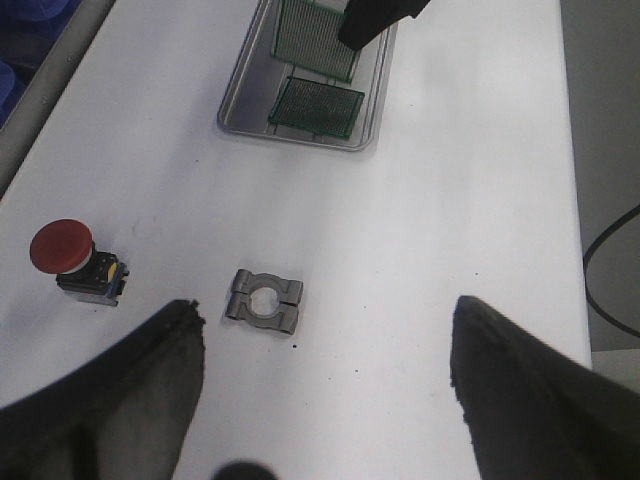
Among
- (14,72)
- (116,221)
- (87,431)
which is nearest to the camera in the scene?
(87,431)

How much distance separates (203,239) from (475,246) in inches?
8.78

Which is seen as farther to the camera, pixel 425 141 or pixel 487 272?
pixel 425 141

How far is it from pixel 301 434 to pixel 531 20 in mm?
474

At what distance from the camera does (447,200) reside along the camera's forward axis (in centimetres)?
42.2

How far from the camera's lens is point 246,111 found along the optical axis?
47.0 cm

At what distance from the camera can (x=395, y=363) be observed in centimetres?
35.5

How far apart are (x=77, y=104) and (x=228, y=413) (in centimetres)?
32.8

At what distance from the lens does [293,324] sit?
36.2 centimetres

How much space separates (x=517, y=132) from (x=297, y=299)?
0.260 meters

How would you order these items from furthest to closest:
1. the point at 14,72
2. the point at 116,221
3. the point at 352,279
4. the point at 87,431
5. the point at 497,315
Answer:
the point at 14,72
the point at 116,221
the point at 352,279
the point at 497,315
the point at 87,431

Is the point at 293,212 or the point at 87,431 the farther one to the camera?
the point at 293,212

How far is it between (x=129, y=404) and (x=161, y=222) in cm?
35.1

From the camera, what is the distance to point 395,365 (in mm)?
355

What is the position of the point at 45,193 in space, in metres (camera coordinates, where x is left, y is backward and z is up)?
(0.238, -0.428, 0.021)

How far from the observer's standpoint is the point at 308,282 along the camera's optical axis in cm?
38.7

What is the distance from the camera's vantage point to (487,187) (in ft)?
1.403

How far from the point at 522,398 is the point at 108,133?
45.6cm

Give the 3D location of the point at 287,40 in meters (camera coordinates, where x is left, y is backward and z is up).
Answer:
(0.028, -0.416, 0.150)

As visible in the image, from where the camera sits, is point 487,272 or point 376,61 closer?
point 487,272

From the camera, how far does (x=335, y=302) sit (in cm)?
37.8

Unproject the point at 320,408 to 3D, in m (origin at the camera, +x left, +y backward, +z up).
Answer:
(0.000, -0.341, -0.132)

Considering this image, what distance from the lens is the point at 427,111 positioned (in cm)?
47.1
